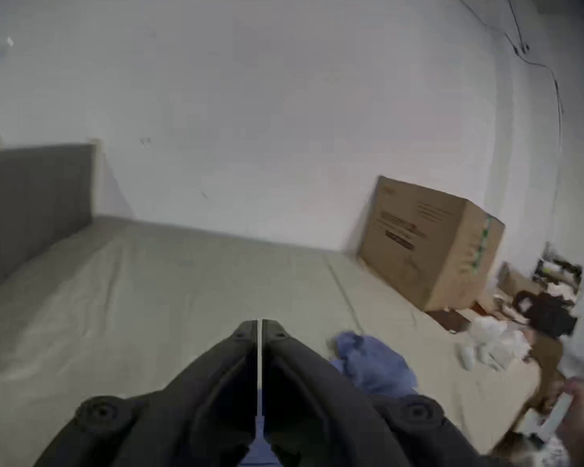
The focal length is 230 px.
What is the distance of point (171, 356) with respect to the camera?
350mm

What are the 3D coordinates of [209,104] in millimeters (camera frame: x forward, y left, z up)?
(868, 358, 593)

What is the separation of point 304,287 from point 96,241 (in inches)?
31.13

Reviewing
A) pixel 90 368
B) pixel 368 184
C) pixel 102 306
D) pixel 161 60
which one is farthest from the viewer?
pixel 368 184

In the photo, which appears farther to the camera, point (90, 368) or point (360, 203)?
point (360, 203)

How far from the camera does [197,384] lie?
0.189 feet

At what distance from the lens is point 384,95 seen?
108.7cm

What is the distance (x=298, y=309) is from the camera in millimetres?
668

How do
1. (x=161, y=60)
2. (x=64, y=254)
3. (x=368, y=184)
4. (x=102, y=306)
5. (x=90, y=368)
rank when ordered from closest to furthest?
1. (x=90, y=368)
2. (x=102, y=306)
3. (x=64, y=254)
4. (x=161, y=60)
5. (x=368, y=184)

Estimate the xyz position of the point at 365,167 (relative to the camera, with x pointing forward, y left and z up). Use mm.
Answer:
(1207, -421, 366)

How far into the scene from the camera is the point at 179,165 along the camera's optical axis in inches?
36.30

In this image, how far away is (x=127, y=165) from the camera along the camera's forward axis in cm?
83.8

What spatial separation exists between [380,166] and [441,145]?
605mm

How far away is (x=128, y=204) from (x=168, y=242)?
1.180 ft

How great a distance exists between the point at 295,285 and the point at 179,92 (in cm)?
97.7

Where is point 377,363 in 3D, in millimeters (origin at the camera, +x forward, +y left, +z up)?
(489, -225, -323)

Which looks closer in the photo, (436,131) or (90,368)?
(90,368)

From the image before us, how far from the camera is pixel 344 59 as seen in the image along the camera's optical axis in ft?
3.140

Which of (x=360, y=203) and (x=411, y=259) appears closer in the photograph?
(x=411, y=259)

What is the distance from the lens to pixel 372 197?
1.287m

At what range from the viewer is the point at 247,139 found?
978mm

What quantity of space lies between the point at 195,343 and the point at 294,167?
913 mm

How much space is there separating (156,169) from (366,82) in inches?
47.02
